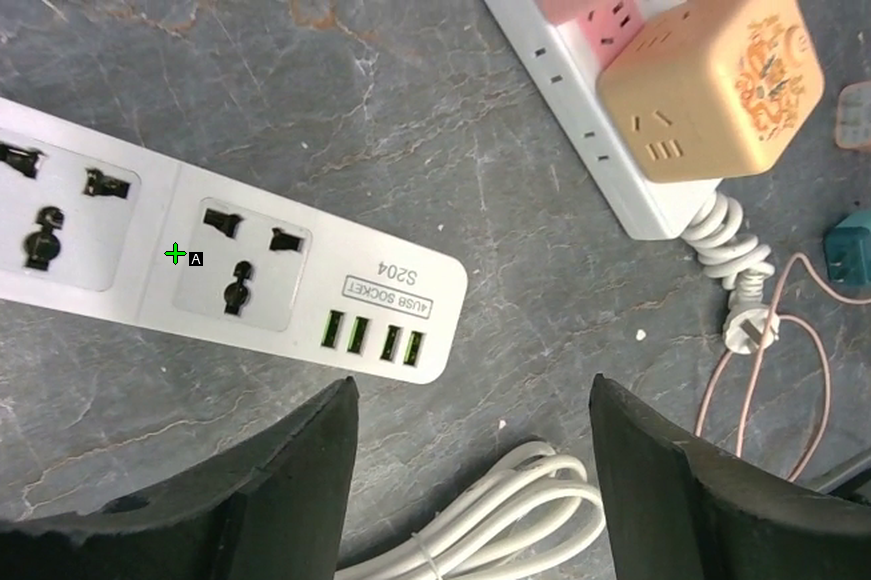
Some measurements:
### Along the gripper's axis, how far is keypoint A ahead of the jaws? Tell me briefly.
Around 1.5 inches forward.

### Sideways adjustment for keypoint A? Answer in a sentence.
I'd say 3.4 inches left.

